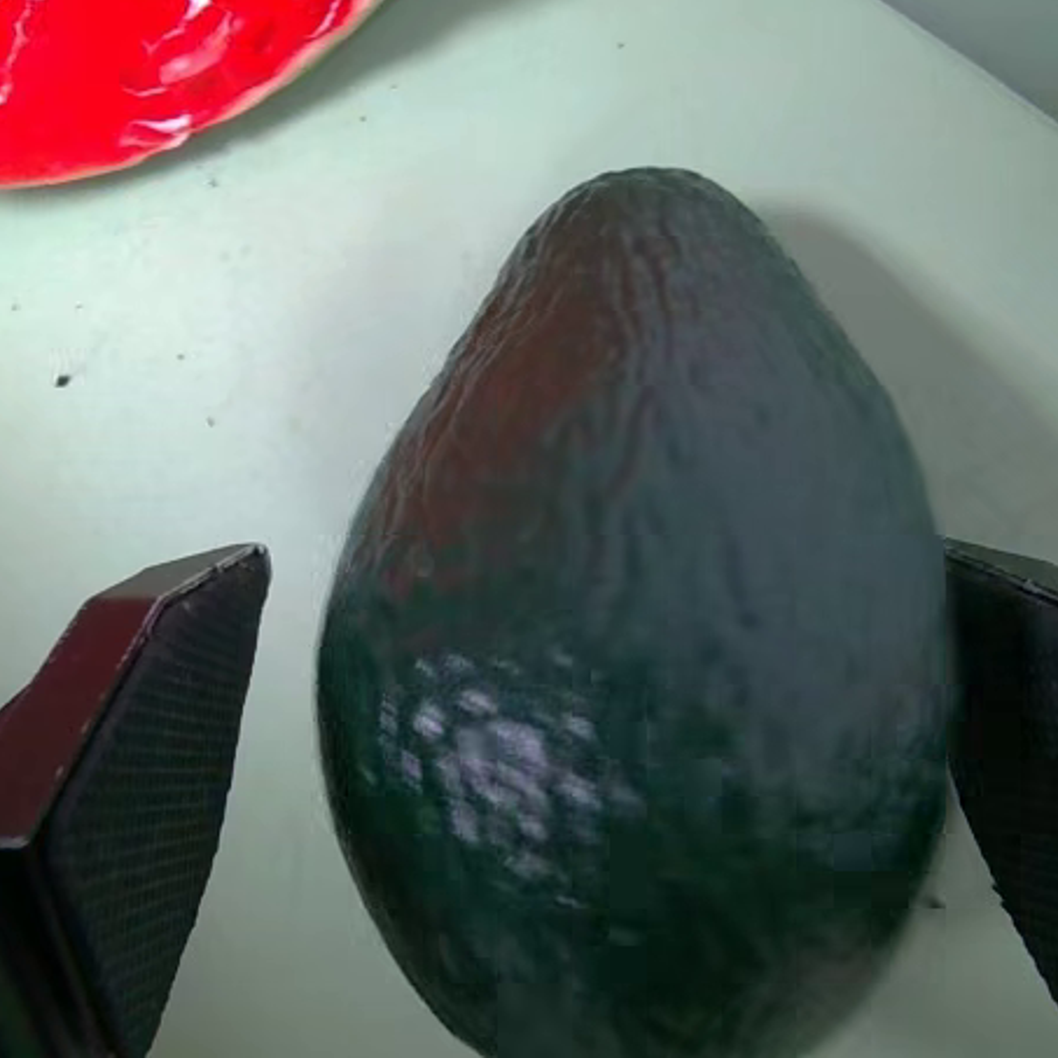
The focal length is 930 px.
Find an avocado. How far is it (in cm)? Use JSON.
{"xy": [636, 613], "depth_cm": 6.5}
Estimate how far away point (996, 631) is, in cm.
8.1
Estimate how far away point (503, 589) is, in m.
0.068
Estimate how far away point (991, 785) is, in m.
0.082
